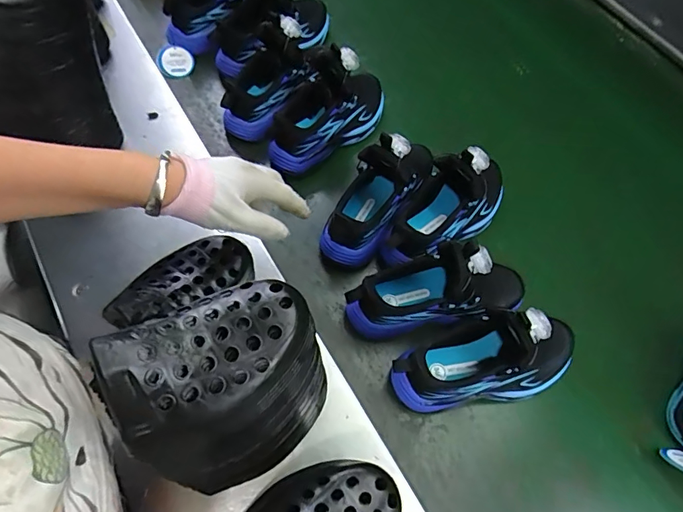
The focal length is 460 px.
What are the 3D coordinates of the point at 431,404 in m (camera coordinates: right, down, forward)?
(0.095, 0.156, 0.479)

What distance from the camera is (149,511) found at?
0.44 meters

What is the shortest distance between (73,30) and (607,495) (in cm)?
75.0

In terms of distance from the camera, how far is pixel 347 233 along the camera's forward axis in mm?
529

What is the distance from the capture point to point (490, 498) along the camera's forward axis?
0.47 m

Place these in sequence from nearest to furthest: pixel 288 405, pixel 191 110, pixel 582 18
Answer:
pixel 288 405
pixel 191 110
pixel 582 18

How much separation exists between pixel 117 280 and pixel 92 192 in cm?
21.9

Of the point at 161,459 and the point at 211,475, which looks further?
the point at 211,475

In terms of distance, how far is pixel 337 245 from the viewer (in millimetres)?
544

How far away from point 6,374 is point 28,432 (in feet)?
0.14

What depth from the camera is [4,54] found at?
1.466 ft

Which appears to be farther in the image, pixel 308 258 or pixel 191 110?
pixel 191 110

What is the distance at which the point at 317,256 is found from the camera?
0.59 meters

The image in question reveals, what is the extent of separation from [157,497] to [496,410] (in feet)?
1.20

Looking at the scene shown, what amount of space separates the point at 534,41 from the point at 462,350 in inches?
28.89

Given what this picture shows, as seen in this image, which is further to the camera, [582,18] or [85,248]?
[582,18]

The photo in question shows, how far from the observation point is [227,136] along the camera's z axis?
68.0 cm

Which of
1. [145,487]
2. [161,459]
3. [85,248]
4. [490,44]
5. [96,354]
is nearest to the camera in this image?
[96,354]

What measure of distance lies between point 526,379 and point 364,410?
0.18 meters

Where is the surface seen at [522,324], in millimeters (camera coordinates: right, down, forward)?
(165, 63, 417)

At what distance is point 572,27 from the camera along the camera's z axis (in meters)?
0.85

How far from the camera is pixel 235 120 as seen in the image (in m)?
0.65

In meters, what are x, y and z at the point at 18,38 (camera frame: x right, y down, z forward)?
(-0.317, -0.214, 0.447)
